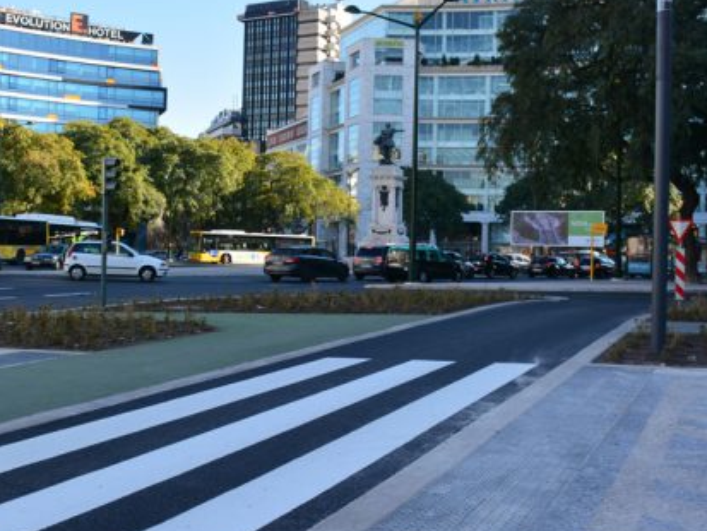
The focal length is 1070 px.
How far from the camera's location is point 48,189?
232 ft

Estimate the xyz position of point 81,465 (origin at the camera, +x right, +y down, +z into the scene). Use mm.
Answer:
(-1800, 1319, 6998)

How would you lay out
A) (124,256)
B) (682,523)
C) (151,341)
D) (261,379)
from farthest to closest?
(124,256) → (151,341) → (261,379) → (682,523)

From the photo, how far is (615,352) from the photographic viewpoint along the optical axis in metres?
14.2

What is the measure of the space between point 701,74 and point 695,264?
59.0 ft

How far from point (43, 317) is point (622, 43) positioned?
2411cm

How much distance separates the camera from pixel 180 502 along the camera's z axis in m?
6.10

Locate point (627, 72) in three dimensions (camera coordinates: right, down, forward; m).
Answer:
(9.02, -6.36, 35.60)

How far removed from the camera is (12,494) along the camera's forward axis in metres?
6.17

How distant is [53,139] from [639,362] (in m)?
64.9

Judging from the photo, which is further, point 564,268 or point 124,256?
point 564,268

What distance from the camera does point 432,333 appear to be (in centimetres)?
1732

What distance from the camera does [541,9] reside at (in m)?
38.1

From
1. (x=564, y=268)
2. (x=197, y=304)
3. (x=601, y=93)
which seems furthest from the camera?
(x=564, y=268)

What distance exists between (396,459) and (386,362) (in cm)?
575

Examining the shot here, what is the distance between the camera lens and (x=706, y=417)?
9.41 m

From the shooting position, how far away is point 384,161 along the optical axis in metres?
59.4

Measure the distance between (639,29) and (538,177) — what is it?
724 centimetres

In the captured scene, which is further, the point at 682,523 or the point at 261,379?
the point at 261,379

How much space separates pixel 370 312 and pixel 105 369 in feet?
34.3

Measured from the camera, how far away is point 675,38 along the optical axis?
1324 inches

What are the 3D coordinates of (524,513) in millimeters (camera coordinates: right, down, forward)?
(938, 1360, 5970)

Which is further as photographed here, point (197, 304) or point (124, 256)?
point (124, 256)
